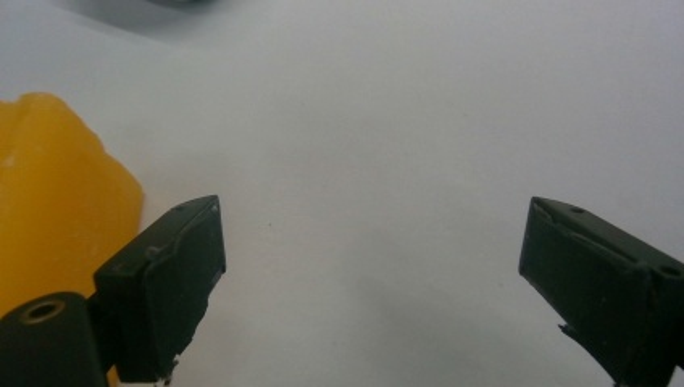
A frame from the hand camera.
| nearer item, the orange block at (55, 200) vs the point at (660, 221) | orange block at (55, 200) |
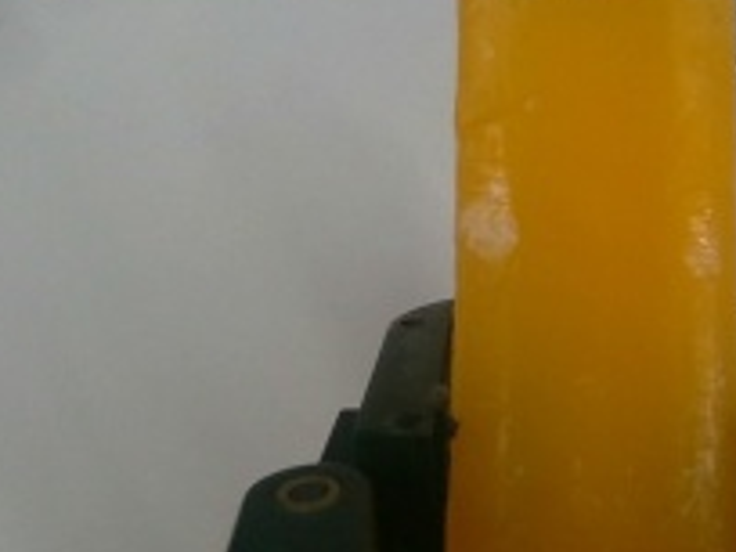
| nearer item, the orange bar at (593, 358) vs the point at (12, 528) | orange bar at (593, 358) |
